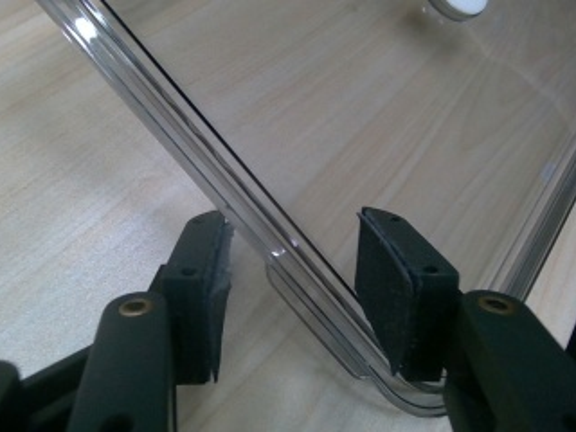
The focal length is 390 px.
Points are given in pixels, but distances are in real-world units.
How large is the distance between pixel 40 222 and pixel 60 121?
35 mm

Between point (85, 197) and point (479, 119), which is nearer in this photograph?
point (85, 197)

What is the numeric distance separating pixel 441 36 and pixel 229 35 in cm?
10.8

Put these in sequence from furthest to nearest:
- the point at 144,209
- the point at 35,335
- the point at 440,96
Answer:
the point at 440,96
the point at 144,209
the point at 35,335

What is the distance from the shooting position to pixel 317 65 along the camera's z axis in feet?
0.544

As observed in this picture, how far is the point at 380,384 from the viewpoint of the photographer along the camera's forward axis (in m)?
0.111

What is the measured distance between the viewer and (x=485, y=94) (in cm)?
19.1

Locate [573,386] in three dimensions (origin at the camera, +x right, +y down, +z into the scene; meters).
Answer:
(0.036, 0.022, 0.052)

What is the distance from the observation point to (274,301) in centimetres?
11.5

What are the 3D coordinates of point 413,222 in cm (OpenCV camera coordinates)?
(4.7, 0.2, 15.3)

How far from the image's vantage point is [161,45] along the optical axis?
0.145 m

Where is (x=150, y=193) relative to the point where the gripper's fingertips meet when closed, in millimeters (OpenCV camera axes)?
(-45, -15, 10)

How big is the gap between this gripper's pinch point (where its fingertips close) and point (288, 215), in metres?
0.023

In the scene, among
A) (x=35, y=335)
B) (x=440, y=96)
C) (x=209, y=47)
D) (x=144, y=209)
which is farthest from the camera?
(x=440, y=96)

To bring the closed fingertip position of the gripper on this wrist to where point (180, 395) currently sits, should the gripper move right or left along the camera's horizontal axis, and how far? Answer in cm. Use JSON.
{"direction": "left", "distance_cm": 3.0}

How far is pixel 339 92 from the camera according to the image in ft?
0.538

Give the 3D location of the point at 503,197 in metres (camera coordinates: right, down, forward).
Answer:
(0.090, -0.008, 0.171)

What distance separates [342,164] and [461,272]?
6.0 cm

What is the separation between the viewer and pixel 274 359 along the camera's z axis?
0.388 feet

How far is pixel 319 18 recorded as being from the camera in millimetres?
176

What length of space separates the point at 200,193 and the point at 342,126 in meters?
0.068

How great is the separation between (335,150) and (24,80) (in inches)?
4.44

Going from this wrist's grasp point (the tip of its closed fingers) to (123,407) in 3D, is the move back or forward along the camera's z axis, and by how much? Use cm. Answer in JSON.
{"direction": "back", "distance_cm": 6.9}

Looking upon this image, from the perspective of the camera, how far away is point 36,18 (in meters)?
0.133

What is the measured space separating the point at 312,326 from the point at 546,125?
162mm

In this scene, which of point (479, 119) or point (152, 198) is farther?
point (479, 119)

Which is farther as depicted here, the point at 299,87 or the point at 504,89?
the point at 504,89
